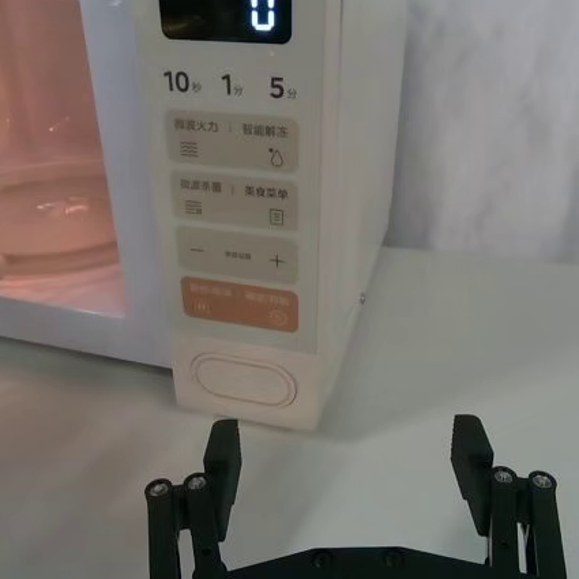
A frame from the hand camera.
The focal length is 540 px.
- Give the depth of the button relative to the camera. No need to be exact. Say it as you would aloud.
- Twenty-eight centimetres
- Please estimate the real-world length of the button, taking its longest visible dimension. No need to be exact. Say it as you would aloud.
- Six centimetres
